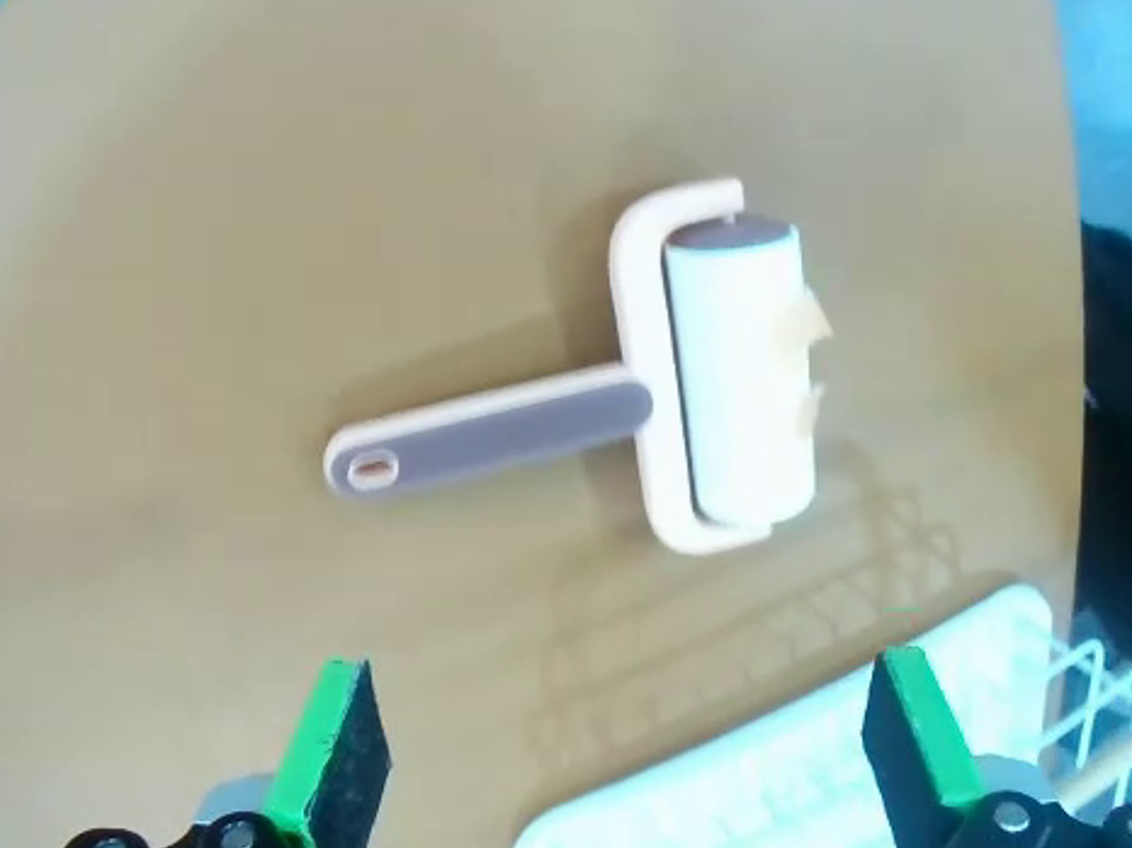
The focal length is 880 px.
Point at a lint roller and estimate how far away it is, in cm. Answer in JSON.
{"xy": [715, 394], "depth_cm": 29.0}
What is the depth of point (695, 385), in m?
0.293
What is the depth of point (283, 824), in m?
0.097
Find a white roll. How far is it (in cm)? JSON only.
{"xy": [742, 302], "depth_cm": 27.1}
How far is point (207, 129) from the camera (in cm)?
24.6
